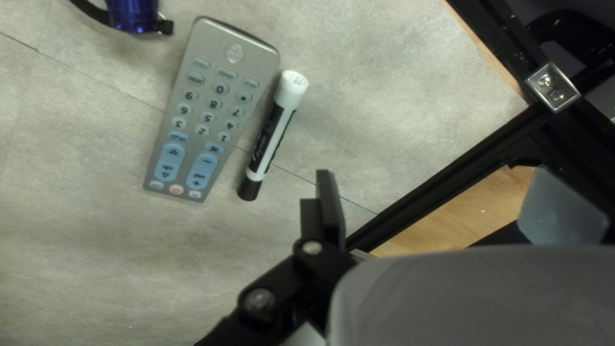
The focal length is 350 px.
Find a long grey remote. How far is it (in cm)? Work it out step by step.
Location: (229, 62)
Edge pixels: (169, 101), (245, 125)
Size in the image = sqrt((245 - 169)**2 + (125 - 101)**2) = 80 px
Physical size ~ 4.7 cm
Distance = focal length * physical size / size in the image = 350 * 4.7 / 80 = 20.6 cm
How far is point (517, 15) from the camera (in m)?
0.212
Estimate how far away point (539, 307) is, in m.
0.068
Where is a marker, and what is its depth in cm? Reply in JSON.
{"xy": [293, 83], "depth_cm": 21.6}
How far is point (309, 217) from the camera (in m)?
0.127
